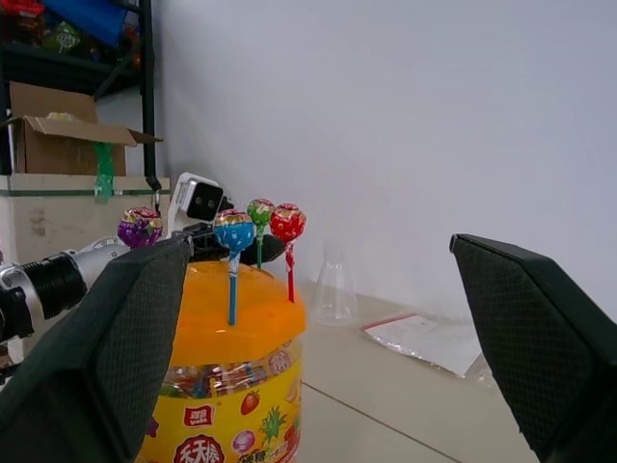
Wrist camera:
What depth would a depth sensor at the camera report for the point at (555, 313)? about 2.5 in
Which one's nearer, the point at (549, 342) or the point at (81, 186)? the point at (549, 342)
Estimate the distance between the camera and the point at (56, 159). about 36.7 in
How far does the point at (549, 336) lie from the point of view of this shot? about 2.5 in
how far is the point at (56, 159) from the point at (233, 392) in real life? about 37.2 in
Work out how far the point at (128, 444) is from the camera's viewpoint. about 2.6 in
